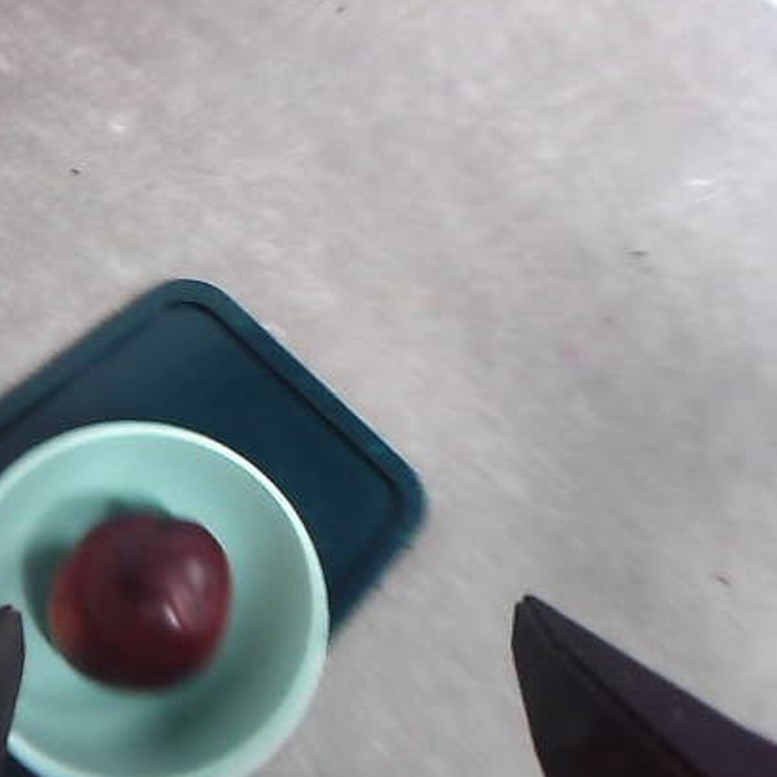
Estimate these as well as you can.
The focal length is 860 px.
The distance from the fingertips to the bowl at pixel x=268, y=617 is 0.203 m.
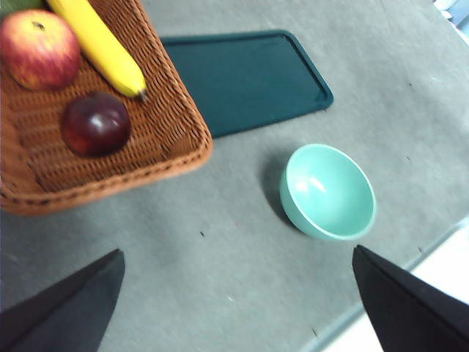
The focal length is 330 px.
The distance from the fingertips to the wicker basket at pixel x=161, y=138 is 0.281 m.
